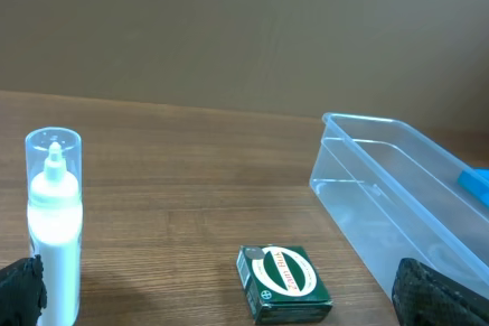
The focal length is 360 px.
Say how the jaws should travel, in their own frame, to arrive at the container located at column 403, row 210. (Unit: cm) The fingertips will meet the container located at column 403, row 210 after a gripper-frame move of 16.4 cm right, 12.2 cm down and 19.8 cm forward.
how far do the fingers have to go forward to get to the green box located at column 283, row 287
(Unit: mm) Still 142 mm.
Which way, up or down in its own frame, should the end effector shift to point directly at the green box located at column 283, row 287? To aim directly at the green box located at column 283, row 287, the end effector must shift, in its own frame, down.
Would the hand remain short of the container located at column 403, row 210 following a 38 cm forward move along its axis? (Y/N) N
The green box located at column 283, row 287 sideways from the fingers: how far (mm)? That's 50 mm right.
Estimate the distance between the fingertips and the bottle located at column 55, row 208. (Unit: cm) It's 13.8 cm.
